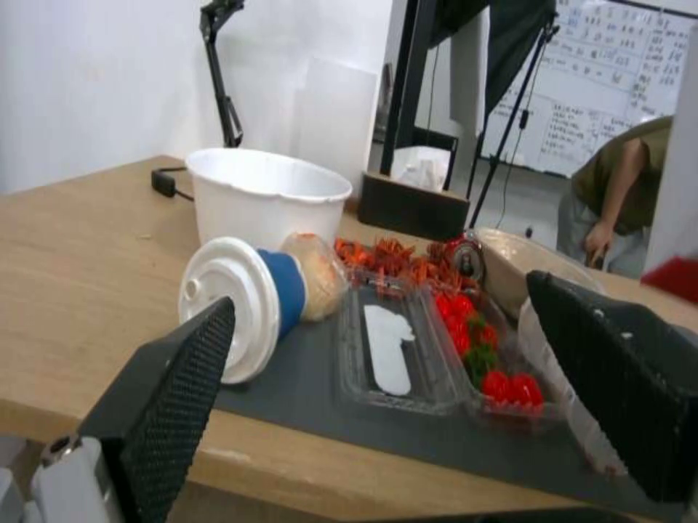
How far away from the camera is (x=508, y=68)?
4.114ft

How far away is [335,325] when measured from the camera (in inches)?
15.18

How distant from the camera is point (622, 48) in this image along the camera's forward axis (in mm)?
2262

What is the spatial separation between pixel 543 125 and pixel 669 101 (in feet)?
2.68

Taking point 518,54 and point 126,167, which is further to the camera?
point 518,54

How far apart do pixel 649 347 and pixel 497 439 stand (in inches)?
9.57

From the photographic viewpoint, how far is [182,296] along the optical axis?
27.1 cm

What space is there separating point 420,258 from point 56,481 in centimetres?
50.8

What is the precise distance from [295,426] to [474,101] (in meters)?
1.20

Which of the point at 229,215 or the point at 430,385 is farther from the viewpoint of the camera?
the point at 229,215

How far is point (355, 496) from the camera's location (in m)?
0.23

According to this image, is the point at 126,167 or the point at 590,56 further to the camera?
the point at 590,56

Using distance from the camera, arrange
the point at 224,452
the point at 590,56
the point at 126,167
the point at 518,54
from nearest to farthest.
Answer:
the point at 224,452, the point at 126,167, the point at 518,54, the point at 590,56

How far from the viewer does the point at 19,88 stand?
2.588 feet

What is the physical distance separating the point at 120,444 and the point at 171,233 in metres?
0.48

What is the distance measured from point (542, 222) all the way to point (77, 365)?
314.5cm

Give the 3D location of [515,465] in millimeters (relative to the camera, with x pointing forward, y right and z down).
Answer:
(277, 128, 117)

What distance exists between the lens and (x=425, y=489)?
244 millimetres

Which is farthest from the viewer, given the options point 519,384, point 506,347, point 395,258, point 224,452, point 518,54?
point 518,54

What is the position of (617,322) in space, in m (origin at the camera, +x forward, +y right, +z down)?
(0.088, 0.067, 0.010)

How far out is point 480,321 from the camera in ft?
1.29

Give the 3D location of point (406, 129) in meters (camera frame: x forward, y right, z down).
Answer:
(0.910, 0.141, -0.266)

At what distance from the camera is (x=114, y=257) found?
40.5 centimetres
